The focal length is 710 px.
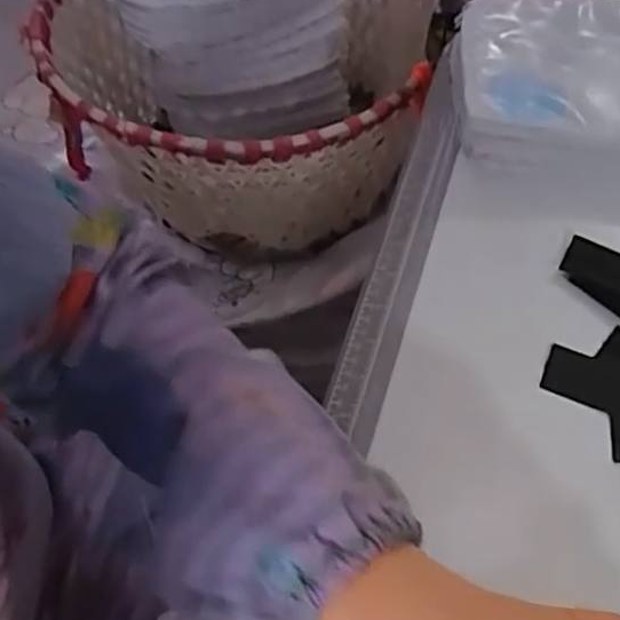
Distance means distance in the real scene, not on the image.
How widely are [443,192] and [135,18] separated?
0.429 m

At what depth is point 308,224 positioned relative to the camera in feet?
2.460

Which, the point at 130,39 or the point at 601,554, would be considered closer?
the point at 601,554

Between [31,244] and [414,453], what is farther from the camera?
[414,453]

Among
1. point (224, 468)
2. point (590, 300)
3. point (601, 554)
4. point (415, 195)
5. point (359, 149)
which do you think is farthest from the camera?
point (359, 149)

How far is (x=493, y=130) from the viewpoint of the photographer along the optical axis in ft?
1.485

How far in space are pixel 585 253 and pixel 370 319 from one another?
0.467ft

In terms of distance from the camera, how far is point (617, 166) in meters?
0.461

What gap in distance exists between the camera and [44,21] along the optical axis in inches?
27.46

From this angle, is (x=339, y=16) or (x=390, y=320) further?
(x=339, y=16)

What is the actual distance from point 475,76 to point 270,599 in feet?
1.143

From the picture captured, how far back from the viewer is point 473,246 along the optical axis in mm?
454

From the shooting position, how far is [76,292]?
0.341 metres

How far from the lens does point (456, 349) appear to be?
0.425 m

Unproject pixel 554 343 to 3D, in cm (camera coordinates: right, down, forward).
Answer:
(14.7, 2.0, 42.5)

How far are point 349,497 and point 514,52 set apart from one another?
0.346 metres

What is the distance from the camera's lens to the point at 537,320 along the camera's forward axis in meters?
0.430

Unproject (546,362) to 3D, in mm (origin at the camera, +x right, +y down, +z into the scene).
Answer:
(140, 31, 420)

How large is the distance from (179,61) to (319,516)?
24.34 inches

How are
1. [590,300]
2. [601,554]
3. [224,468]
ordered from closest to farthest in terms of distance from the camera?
[224,468] → [601,554] → [590,300]

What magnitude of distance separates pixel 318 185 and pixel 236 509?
1.482 ft

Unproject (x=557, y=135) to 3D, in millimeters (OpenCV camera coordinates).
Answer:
(159, -112, 452)

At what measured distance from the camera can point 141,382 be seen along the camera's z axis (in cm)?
33.1
